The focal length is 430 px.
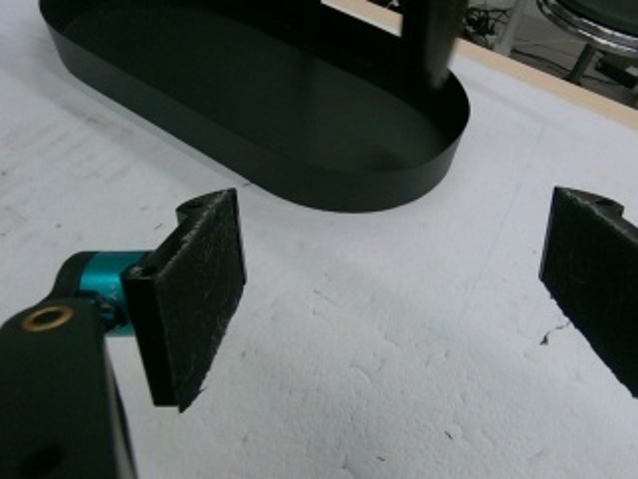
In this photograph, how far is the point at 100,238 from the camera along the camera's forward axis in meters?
0.21

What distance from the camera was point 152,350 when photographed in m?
0.08

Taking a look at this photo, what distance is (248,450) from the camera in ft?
0.53

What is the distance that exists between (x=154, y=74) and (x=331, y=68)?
123mm

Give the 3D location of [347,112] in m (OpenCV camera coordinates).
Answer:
(0.020, -0.086, 0.293)

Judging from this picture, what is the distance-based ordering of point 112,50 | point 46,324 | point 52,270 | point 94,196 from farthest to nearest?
point 112,50 > point 94,196 > point 52,270 > point 46,324

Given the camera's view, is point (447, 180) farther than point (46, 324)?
Yes

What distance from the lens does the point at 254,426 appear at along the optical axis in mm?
166

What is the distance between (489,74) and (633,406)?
0.27 metres

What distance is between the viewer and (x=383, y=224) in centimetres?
23.4

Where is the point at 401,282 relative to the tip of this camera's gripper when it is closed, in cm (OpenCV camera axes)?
(2.2, 1.5, 10.0)

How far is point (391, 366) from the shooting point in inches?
7.25

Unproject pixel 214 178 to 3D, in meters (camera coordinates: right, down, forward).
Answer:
(-0.057, -0.033, 0.244)

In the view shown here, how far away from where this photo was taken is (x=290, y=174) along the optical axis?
0.22 meters

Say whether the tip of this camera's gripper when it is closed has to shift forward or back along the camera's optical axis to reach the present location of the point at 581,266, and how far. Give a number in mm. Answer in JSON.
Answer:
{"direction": "back", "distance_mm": 18}

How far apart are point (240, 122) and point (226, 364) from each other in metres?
0.16

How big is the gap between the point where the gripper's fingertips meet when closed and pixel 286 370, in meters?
0.09

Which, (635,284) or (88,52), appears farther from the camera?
(88,52)

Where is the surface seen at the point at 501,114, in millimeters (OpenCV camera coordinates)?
(136, -93, 310)

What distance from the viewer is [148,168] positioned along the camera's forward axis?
0.804 ft

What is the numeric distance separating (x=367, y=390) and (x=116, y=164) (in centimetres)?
17.8

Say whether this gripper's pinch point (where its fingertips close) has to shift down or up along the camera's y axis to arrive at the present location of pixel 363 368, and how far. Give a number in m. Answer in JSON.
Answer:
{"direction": "down", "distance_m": 0.048}

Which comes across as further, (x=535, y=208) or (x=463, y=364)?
(x=535, y=208)

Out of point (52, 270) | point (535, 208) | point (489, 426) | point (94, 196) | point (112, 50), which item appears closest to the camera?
point (489, 426)

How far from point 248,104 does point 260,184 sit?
7.6cm

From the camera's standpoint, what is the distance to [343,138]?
27.5 centimetres
